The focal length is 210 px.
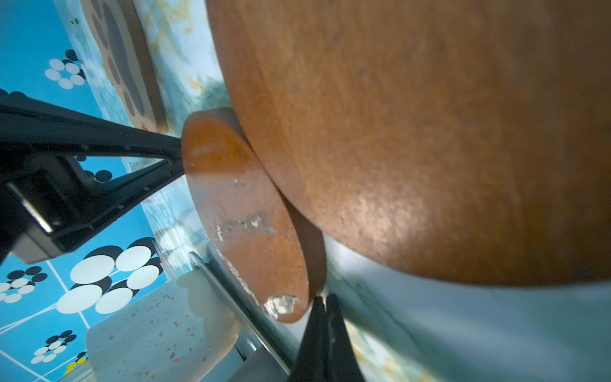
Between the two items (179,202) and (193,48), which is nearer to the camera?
(193,48)

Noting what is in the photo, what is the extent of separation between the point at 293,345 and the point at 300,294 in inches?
3.75

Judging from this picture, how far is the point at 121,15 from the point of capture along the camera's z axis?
0.419ft

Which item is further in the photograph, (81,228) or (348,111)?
(81,228)

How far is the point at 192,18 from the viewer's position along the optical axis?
0.091m

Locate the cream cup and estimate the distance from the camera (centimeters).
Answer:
(158,330), 17.1 centimeters

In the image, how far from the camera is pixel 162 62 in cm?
12.7

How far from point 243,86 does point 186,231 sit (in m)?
0.258

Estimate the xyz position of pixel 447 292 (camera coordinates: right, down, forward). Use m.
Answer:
(0.033, 0.027, 0.057)

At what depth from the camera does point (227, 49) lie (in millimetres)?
64

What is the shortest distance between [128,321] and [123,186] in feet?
0.374

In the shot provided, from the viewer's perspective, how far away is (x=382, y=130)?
41 mm

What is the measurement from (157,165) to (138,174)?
1.3cm

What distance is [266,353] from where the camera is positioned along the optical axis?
0.565 feet

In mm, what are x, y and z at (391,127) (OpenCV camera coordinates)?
(13, -10, 40)

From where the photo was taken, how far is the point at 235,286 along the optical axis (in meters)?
0.196

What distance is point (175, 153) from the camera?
13.0 cm

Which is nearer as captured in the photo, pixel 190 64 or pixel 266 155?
pixel 266 155
